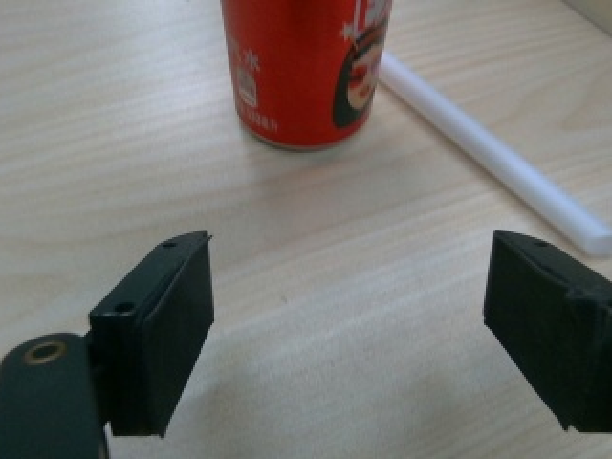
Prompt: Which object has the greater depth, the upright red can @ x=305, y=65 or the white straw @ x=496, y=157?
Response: the white straw

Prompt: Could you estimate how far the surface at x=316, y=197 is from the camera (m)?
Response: 0.152 meters

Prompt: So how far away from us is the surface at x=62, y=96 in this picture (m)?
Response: 0.178 meters

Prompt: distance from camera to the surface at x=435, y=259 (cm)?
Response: 13.9 centimeters

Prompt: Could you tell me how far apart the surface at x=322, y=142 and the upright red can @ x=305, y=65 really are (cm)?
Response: 3.3 centimeters

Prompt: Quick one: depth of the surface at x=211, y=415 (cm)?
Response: 11.0 centimeters

